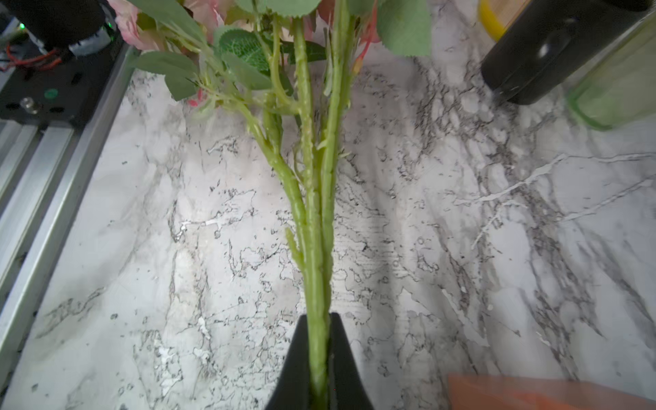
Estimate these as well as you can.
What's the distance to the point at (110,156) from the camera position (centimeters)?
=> 20.3 cm.
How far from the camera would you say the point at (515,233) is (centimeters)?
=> 21.9 cm.
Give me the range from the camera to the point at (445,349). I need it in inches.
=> 6.9 in.
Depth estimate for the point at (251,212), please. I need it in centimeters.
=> 19.8 cm.
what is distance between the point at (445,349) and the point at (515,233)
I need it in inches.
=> 5.0 in.
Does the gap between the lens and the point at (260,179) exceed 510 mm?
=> Nope.
